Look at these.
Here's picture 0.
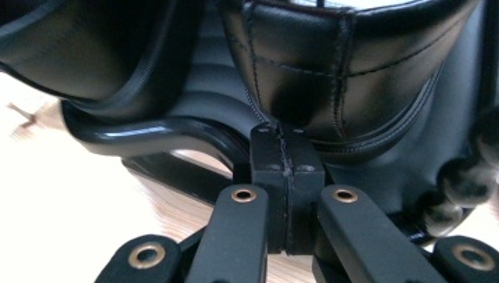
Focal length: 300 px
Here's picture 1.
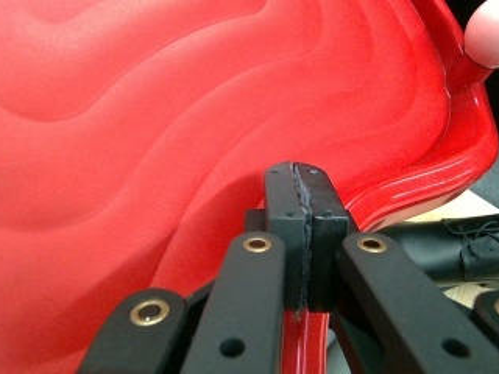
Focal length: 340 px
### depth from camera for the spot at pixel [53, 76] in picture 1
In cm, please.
8.8

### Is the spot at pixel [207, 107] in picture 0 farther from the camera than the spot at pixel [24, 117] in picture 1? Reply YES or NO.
YES

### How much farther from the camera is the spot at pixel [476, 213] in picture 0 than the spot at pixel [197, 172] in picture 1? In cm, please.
12.3

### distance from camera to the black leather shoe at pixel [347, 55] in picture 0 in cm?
6.6

